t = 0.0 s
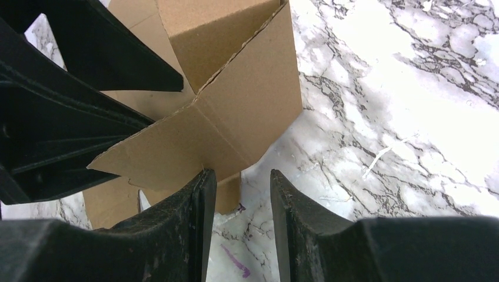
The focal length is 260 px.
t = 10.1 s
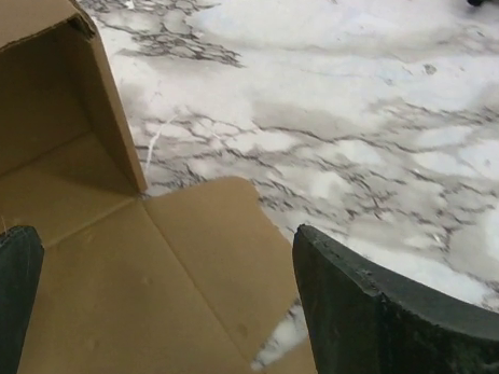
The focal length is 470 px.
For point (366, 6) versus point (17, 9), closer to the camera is point (17, 9).
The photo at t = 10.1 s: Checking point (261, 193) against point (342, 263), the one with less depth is point (342, 263).
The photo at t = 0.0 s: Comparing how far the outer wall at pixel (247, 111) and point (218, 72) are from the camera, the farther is the outer wall at pixel (247, 111).
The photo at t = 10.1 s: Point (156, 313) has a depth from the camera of 18.9 centimetres.
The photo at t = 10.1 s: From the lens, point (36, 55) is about 17.7 centimetres away.
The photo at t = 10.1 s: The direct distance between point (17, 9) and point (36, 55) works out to 3.8 centimetres.
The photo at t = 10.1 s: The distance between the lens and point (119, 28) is 28.1 centimetres.
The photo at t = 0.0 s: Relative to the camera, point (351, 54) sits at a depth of 18.6 centimetres.
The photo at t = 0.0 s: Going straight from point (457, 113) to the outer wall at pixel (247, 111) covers 13.2 centimetres.
